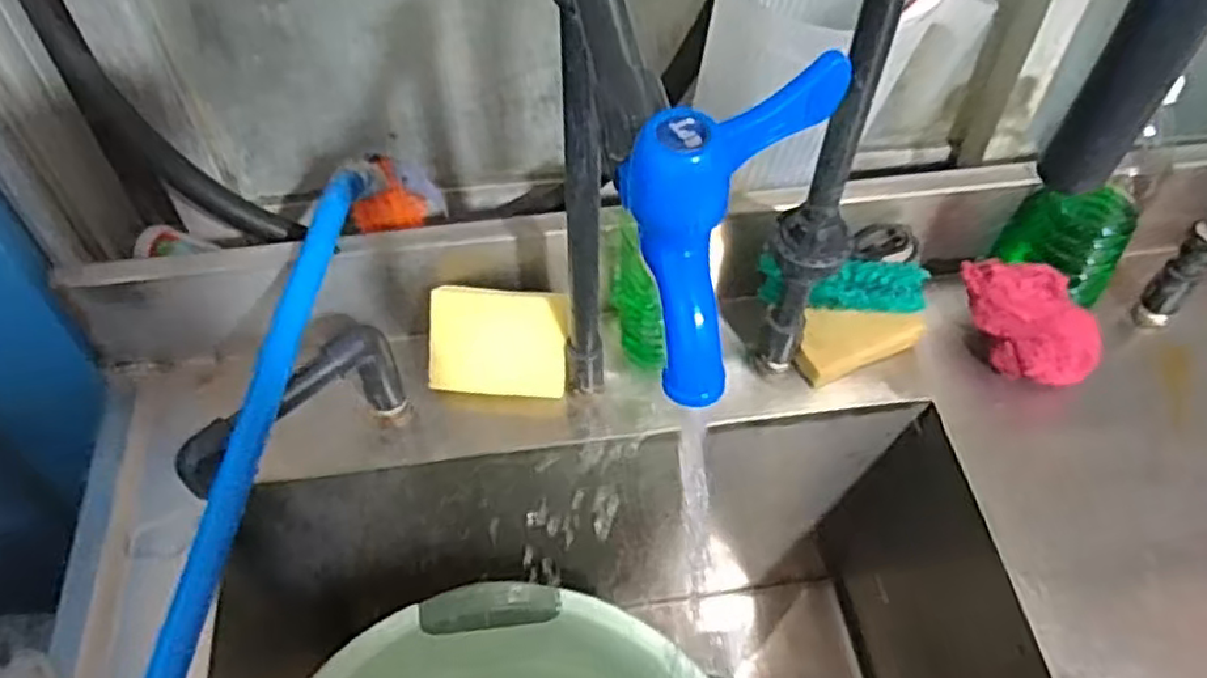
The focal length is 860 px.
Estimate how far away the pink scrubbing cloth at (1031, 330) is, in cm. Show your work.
Endpoints: (971, 322), (1098, 322)
Real span ~ 9.5 cm
Span in the image = 1098 - 971 = 127 px
Distance = focal length * real span / span in the image = 860 * 9.5 / 127 = 64.3 cm
